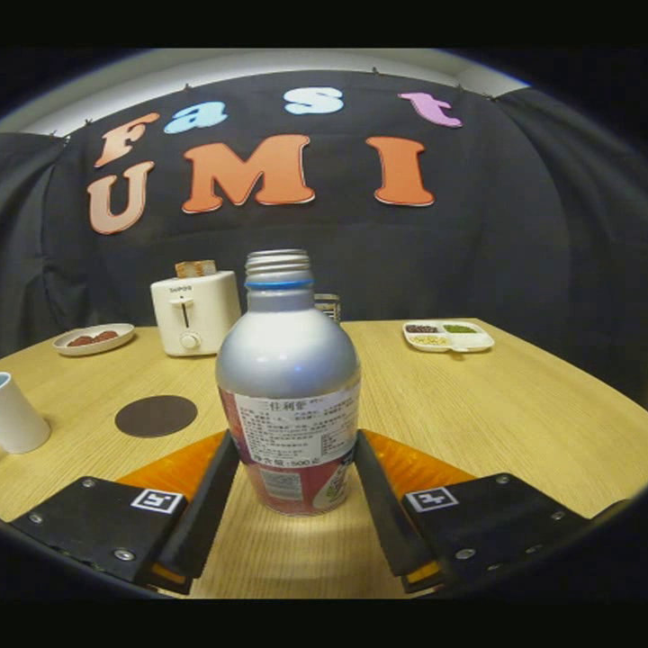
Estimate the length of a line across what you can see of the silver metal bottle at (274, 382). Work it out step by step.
Actual size ≈ 5.9 cm
Opposite edges: (217, 382), (359, 382)
Size in pixels = 359 - 217 = 142 px
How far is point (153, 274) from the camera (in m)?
0.914
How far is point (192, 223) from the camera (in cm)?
84.2
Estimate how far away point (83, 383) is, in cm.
40.8
